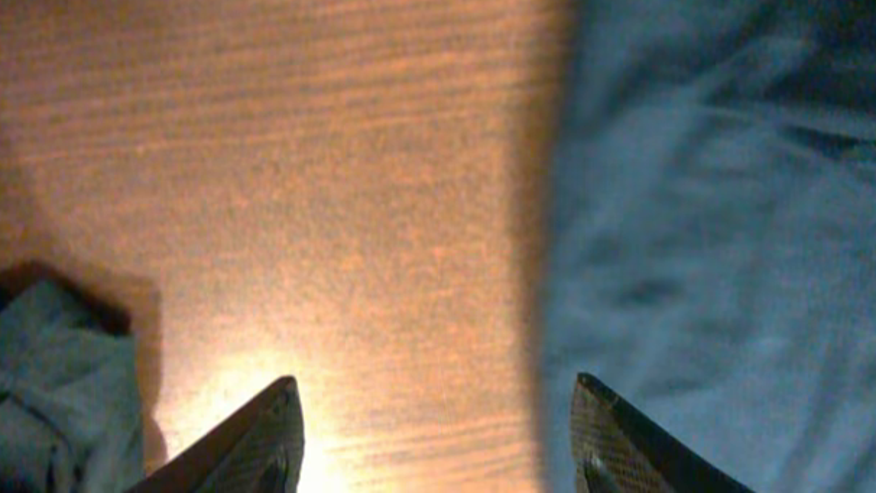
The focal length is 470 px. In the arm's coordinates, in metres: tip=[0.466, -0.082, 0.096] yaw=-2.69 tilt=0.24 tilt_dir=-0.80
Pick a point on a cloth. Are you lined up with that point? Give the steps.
Cloth: at (722, 288)
Spot straight below the gripper: (456, 259)
Error right in the picture ≈ 0.109 m
Error up in the picture ≈ -0.009 m
Picture right, in the arm's axes = (cos(yaw), sin(yaw)) = (cos(-2.69), sin(-2.69)) = (-0.900, -0.436)
Picture up, in the arm's axes = (-sin(yaw), cos(yaw)) = (0.436, -0.900)
Move = error right × picture right + error up × picture up = 0.109 × (-0.900, -0.436) + (-0.009) × (0.436, -0.900) = (-0.102, -0.039) m
New position = tip + move = (0.466, -0.082) + (-0.102, -0.039) = (0.364, -0.121) m
Length of the move = √((-0.102)² + (-0.039)²) = 0.109 m
Lined up (within 0.02 m)? 0.109 ≥ 0.02, so no
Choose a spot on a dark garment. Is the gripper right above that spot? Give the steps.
Dark garment: at (57, 396)
Spot straight below the gripper: (456, 259)
Error right in the picture ≈ -0.168 m
Error up in the picture ≈ -0.061 m
Picture right, in the arm's axes = (cos(yaw), sin(yaw)) = (cos(-2.69), sin(-2.69)) = (-0.900, -0.436)
Picture up, in the arm's axes = (-sin(yaw), cos(yaw)) = (0.436, -0.900)
Move = error right × picture right + error up × picture up = -0.168 × (-0.900, -0.436) + (-0.061) × (0.436, -0.900) = (0.125, 0.128) m
New position = tip + move = (0.466, -0.082) + (0.125, 0.128) = (0.591, 0.046) m
Length of the move = √(0.125² + 0.128²) = 0.179 m
Lined up (within 0.02 m)? 0.179 ≥ 0.02, so no
